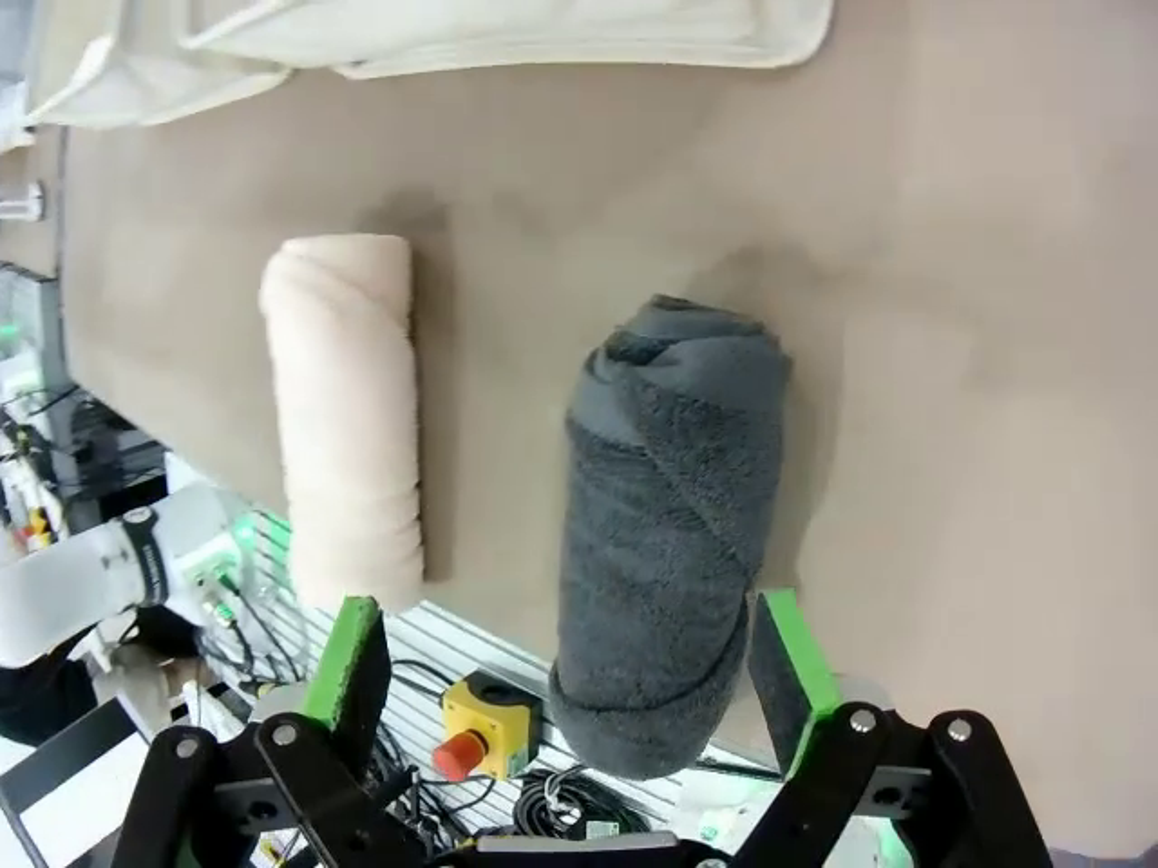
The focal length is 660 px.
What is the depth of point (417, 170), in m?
0.328
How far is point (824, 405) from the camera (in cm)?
25.0
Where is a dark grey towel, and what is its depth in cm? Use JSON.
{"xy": [673, 420], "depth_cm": 20.2}
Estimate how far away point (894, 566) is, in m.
0.249
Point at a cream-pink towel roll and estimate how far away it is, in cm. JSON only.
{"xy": [335, 290], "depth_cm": 29.5}
